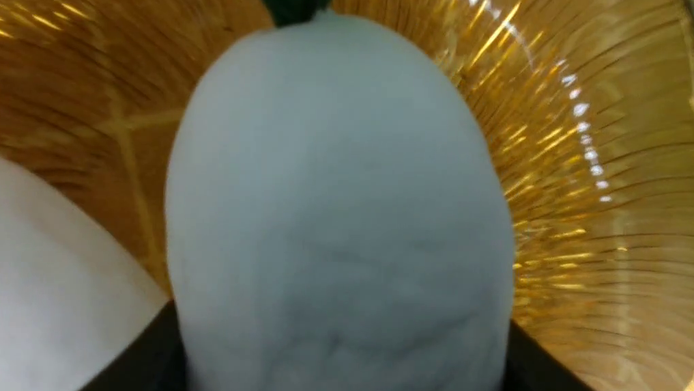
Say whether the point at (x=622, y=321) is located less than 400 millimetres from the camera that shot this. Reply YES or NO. YES.
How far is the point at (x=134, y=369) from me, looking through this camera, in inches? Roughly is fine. 3 inches.
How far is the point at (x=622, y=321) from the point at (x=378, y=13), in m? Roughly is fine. 0.12 metres.
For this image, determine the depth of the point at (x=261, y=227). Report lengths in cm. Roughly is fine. 8 centimetres.
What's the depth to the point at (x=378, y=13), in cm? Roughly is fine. 18 centimetres.
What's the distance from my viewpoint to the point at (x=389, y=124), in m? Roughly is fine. 0.09 metres.
